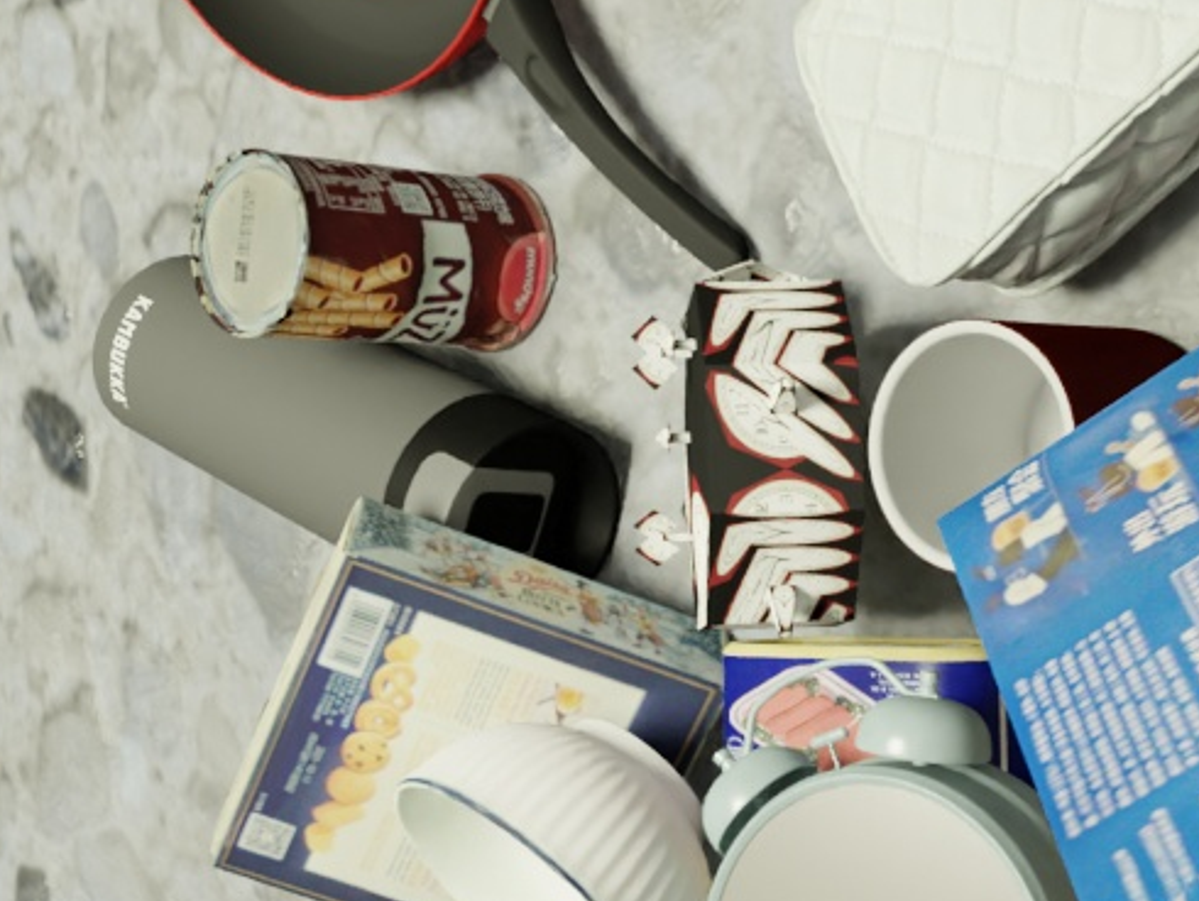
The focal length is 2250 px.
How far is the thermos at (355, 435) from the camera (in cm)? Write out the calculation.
Edges: (96, 331), (611, 544)
Actual size parallel to the image plane ≈ 22.2 cm
Apparent size = sqrt((611 - 96)^2 + (544 - 331)^2) = 557 px
Distance = focal length * actual size / apparent size = 2250 * 22.2 / 557 = 89.7 cm
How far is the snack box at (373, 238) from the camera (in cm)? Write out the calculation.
Edges: (192, 240), (557, 261)
Actual size parallel to the image plane ≈ 13.8 cm
Apparent size = sqrt((557 - 192)^2 + (261 - 240)^2) = 366 px
Distance = focal length * actual size / apparent size = 2250 * 13.8 / 366 = 84.8 cm
